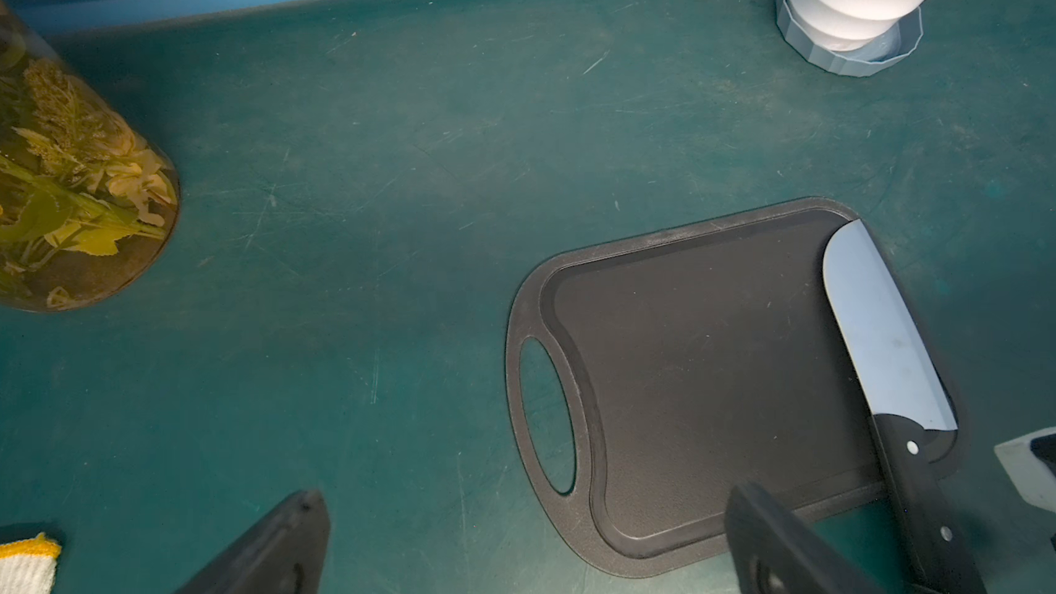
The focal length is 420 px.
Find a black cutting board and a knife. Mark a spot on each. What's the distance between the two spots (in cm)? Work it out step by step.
Black cutting board: at (681, 323), depth ≈ 30.0 cm
Knife: at (888, 352), depth ≈ 29.6 cm
Difference in the image plane ≈ 14.7 cm
Depth difference = 30.0 - 29.6 = 0.4 cm
Straight-line distance = √(difference in the image plane² + depth difference²) = √(14.7² + 0.4²) = 14.7 cm
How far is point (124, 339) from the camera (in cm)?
28.4
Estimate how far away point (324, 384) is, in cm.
27.9
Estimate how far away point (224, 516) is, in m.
0.25
